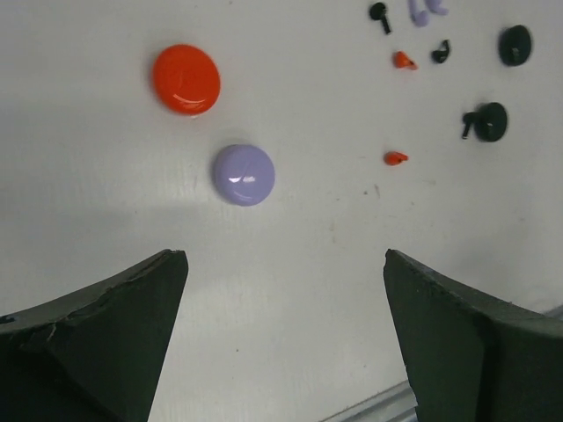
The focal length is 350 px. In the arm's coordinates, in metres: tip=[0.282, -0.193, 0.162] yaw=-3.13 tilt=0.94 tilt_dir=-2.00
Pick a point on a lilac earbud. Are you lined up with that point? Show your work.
Lilac earbud: at (420, 18)
Spot straight below the gripper: (192, 228)
Gap right in the image ~ 0.242 m
Gap up in the image ~ 0.217 m
Image right, in the arm's axes = (cos(yaw), sin(yaw)) = (cos(-3.13), sin(-3.13)) = (-1.000, -0.012)
Image up, in the arm's axes = (-sin(yaw), cos(yaw)) = (0.012, -1.000)
Move = gap right * image right + gap up * image up = 0.242 * (-1.000, -0.012) + 0.217 * (0.012, -1.000) = (-0.239, -0.220) m
Goal = tip + move = (0.282, -0.193) + (-0.239, -0.220) = (0.043, -0.413) m
Distance to move = sqrt((-0.239)**2 + (-0.220)**2) = 0.325 m
Lined up (within 0.02 m)? 0.325 >= 0.02, so no
